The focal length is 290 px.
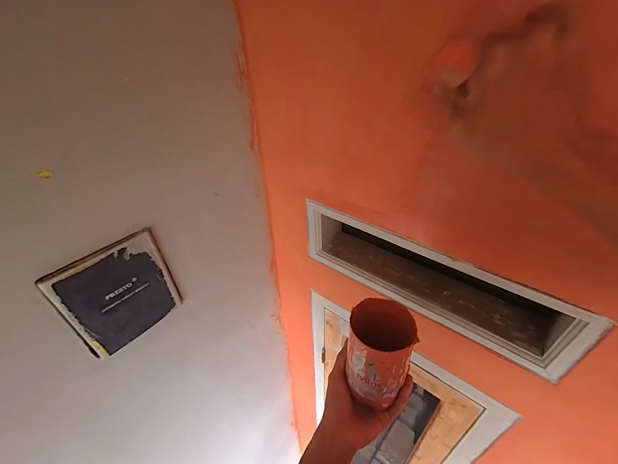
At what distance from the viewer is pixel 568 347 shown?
402 millimetres

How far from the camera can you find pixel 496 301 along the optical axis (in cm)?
51.7

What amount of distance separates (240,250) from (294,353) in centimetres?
80.0

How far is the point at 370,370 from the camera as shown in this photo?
14.17 inches

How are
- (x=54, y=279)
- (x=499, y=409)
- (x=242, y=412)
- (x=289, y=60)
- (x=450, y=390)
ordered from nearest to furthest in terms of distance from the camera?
1. (x=54, y=279)
2. (x=289, y=60)
3. (x=499, y=409)
4. (x=450, y=390)
5. (x=242, y=412)

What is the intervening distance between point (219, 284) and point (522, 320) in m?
0.57

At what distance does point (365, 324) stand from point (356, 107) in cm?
31.3

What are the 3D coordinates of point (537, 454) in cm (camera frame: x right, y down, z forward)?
(95.4, 92.9, 121.0)

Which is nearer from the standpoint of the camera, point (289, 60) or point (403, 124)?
point (403, 124)

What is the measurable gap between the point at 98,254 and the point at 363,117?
0.43 metres

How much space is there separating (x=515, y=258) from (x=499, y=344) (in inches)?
7.30

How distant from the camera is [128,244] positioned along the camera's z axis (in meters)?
0.44

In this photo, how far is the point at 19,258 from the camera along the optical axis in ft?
1.08

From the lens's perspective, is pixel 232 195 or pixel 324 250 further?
pixel 324 250

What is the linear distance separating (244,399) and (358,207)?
815 millimetres

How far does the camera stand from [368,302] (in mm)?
405

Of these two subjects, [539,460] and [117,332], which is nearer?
[117,332]

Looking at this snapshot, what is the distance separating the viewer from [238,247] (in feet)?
2.10

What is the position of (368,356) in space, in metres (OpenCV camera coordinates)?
(0.073, 0.152, 0.352)

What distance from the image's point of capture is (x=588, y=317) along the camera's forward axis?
0.36m

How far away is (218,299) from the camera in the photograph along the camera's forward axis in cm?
64.6

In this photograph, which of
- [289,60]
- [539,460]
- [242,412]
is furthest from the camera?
[539,460]

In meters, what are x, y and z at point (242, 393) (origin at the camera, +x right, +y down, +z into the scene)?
(-0.218, 0.526, 0.944)
